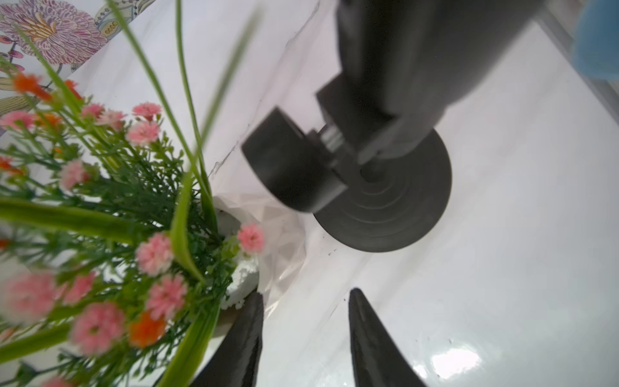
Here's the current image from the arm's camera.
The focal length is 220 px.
Which way is the black disc at pixel [384, 207] from the hand, and how far along each of the hand's axes in cm? Leave out the unit. Positive means left and down and forward. -> [-6.1, -0.2, 7.6]
